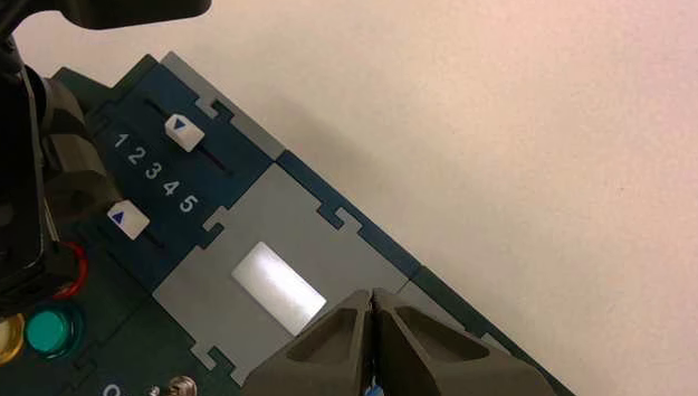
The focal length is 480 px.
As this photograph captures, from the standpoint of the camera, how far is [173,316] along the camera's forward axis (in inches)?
9.73

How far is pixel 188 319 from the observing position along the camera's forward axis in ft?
0.807

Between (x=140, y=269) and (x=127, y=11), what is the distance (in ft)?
0.512

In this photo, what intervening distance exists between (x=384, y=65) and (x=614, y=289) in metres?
0.234

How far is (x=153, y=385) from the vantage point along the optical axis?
23.8cm

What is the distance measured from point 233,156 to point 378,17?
19.4 centimetres

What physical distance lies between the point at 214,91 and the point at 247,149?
0.043 metres

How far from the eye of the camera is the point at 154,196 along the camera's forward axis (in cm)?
26.5

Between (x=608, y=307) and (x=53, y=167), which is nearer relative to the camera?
(x=53, y=167)

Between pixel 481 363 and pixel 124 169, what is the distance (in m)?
0.245

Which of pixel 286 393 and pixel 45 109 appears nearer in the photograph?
pixel 286 393

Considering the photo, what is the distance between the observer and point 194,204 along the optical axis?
26.2 cm

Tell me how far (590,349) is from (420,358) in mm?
282

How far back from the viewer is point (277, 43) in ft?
1.279

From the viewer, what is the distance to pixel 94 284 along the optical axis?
0.254 metres

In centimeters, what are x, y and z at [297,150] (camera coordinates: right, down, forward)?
(-3.9, -3.6, 36.4)

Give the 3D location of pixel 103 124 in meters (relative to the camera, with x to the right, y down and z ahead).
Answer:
(-0.145, -0.043, 0.280)

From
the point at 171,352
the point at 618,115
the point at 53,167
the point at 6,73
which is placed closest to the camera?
the point at 6,73

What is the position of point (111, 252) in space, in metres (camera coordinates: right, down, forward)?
(-0.131, 0.030, 0.258)

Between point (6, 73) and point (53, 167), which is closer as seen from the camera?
point (6, 73)

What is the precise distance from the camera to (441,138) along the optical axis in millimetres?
360

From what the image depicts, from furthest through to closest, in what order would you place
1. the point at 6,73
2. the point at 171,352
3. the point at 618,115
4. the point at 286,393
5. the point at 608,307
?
1. the point at 618,115
2. the point at 608,307
3. the point at 171,352
4. the point at 6,73
5. the point at 286,393

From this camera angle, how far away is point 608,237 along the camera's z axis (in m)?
0.333
